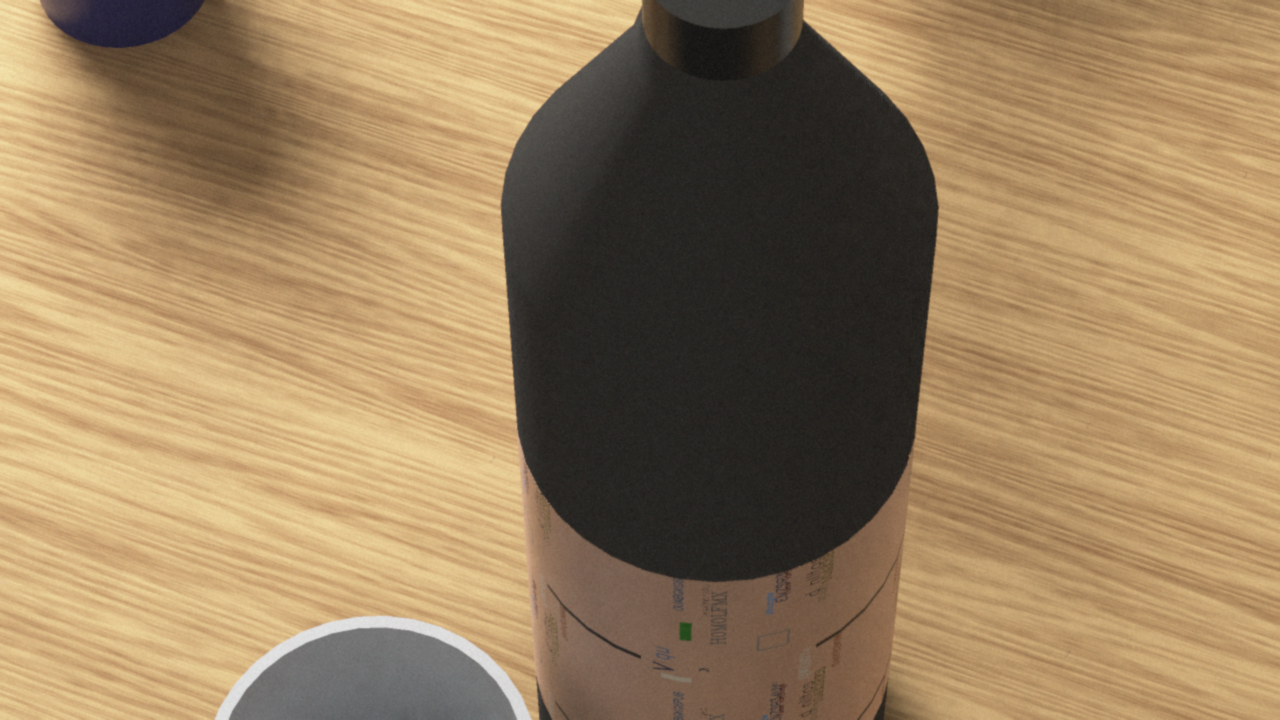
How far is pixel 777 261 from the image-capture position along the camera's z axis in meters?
0.68

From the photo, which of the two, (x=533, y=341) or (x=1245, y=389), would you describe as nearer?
(x=533, y=341)

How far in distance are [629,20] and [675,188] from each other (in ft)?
1.20

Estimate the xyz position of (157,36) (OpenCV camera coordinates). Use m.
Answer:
(-0.139, -0.093, 1.028)

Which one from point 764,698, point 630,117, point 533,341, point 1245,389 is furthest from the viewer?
point 1245,389

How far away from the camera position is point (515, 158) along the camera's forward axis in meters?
0.72

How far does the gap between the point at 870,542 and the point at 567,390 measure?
0.307 ft

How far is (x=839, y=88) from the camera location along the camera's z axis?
68.2 cm

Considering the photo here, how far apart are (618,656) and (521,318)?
11.3 cm

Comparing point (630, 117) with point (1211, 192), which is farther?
point (1211, 192)

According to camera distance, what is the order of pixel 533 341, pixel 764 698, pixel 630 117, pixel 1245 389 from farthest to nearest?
pixel 1245 389 > pixel 764 698 > pixel 533 341 > pixel 630 117

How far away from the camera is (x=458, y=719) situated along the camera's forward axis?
872mm

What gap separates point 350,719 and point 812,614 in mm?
149

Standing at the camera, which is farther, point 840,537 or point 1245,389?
point 1245,389

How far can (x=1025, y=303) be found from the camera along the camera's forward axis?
3.214 feet

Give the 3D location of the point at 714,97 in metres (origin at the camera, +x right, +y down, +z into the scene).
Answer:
(0.014, -0.048, 0.659)

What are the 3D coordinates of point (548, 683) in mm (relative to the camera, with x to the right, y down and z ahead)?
(-22, 78, 855)

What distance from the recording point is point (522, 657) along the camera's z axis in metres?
0.92

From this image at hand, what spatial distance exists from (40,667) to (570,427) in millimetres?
249

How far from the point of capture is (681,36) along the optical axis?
0.65m

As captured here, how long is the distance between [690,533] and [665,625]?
0.143ft

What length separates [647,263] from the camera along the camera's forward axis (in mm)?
683

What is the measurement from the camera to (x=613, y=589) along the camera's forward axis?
775 mm
